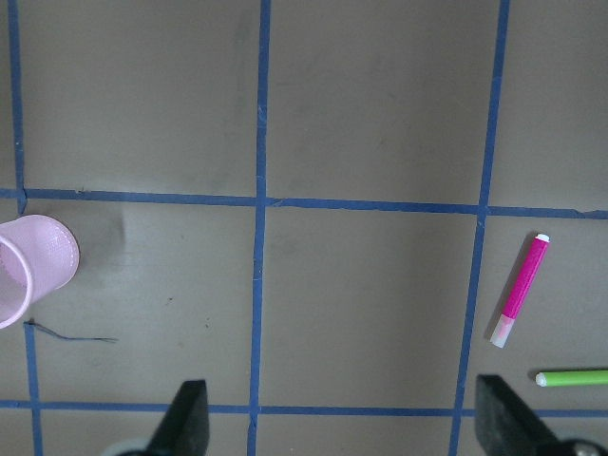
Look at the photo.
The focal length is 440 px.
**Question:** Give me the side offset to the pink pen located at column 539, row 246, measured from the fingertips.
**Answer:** 21.3 cm right

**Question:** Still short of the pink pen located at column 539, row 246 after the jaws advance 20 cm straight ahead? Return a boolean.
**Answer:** True

